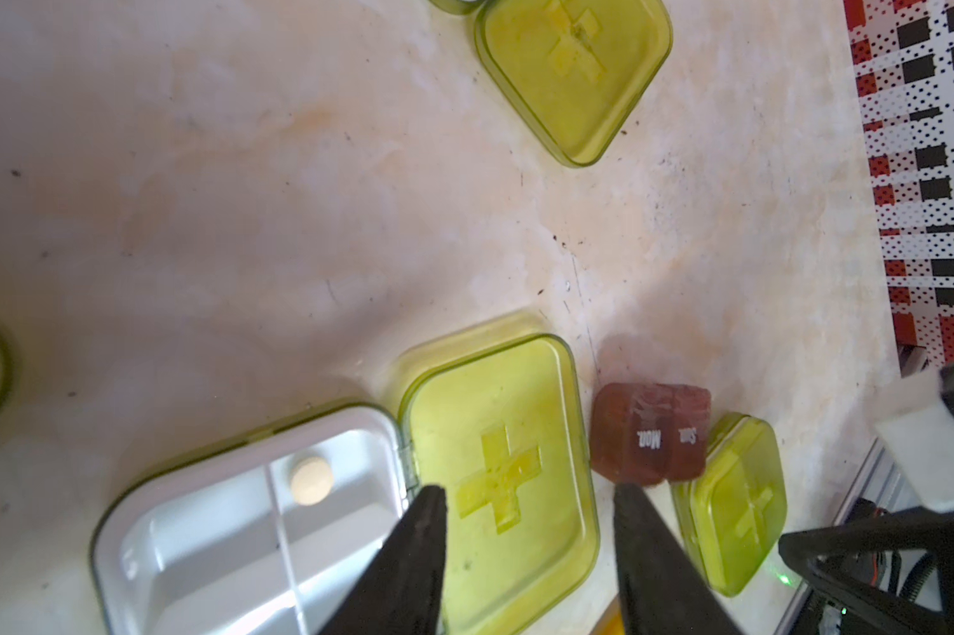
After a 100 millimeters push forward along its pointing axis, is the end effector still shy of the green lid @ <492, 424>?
Nope

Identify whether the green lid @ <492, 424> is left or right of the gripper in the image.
Left

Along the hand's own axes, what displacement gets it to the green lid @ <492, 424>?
12 millimeters to the left, 35 millimeters down, 56 millimeters forward

